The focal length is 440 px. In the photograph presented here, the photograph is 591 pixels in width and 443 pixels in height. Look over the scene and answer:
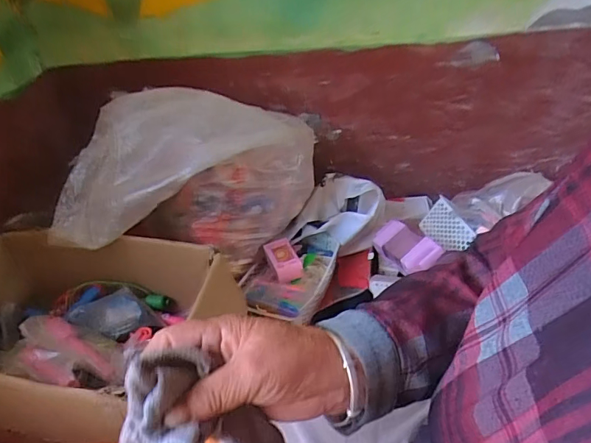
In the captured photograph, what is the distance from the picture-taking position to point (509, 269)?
0.276 meters

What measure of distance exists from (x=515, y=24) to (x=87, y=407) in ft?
3.729

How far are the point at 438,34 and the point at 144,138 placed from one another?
0.721 m

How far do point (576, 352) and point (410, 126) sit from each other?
1099mm

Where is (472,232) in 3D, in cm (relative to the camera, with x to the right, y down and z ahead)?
(40.3, 2.6, 99.2)

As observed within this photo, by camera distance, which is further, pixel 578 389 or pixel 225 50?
pixel 225 50

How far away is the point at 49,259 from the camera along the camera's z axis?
1033 millimetres

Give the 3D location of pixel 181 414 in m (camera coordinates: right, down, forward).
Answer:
(-0.065, 0.110, 0.248)

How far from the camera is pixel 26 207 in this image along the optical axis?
1.268 meters

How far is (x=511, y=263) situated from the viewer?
27.6 cm

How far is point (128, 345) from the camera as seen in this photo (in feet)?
2.695

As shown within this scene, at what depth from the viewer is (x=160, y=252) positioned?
924 mm

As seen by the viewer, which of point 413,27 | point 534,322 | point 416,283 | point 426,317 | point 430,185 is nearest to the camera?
point 534,322

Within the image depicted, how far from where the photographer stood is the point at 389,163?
51.37 inches

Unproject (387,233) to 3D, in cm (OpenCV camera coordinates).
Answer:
(22.6, 3.0, 106.7)

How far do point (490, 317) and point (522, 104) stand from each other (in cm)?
104.4

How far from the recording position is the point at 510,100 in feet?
3.712

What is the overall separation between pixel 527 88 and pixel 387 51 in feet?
1.204

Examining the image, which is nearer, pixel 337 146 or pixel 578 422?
pixel 578 422

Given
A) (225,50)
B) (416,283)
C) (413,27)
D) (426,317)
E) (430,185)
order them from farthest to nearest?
(430,185), (225,50), (413,27), (416,283), (426,317)

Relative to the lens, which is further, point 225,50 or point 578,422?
point 225,50

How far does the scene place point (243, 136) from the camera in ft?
2.994

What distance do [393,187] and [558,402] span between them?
46.61 inches
